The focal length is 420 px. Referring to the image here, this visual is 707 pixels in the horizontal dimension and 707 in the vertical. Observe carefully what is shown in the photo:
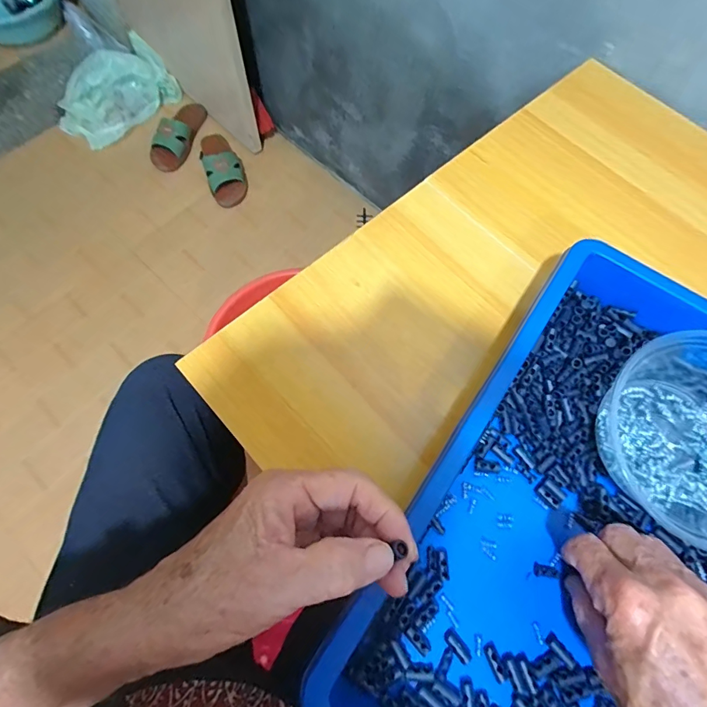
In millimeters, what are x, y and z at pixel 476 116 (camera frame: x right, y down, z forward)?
(195, -375, 661)

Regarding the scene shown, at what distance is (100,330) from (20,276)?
0.203 meters

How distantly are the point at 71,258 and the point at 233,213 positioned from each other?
37.4 centimetres

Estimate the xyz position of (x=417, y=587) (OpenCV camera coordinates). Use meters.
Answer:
(0.043, 0.157, 0.280)

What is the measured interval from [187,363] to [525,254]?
1.059 ft

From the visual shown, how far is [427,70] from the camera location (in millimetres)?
667

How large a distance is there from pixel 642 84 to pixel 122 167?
108.0 cm

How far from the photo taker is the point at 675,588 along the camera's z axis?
0.210 meters

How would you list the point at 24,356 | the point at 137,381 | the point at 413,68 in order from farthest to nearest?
the point at 24,356 → the point at 413,68 → the point at 137,381

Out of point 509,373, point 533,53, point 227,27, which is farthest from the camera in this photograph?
point 227,27

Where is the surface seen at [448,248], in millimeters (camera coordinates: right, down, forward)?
(89, -99, 391)

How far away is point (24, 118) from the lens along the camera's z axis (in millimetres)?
1119

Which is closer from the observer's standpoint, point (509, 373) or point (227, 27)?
point (509, 373)

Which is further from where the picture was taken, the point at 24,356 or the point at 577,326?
the point at 24,356

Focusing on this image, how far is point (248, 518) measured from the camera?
19.3 cm

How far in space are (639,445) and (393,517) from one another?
0.221 metres

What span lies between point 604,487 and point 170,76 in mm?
1289

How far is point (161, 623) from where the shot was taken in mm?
173

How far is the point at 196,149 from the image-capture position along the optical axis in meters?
1.039

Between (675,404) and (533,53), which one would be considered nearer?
(675,404)

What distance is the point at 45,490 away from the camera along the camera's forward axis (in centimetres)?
82.4

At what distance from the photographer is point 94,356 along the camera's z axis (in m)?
0.883

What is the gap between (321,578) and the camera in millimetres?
177
